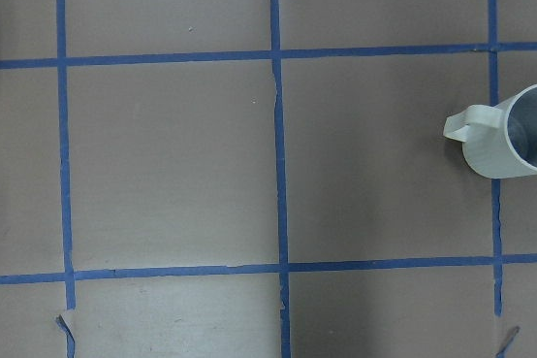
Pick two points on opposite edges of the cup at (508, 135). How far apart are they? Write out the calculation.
Real span ~ 7.6 cm
Endpoints: (505, 100), (512, 176)
Span in the image = sqrt((512 - 505)**2 + (176 - 100)**2) = 76 px
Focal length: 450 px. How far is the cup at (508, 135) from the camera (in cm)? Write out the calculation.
Distance = focal length * real span / span in the image = 450 * 7.6 / 76 = 45.0 cm
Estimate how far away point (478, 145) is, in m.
0.457
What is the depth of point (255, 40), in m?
0.503
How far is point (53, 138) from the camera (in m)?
0.503
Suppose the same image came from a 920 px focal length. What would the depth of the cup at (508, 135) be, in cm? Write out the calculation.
Distance = focal length * real span / span in the image = 920 * 7.6 / 76 = 92.0 cm
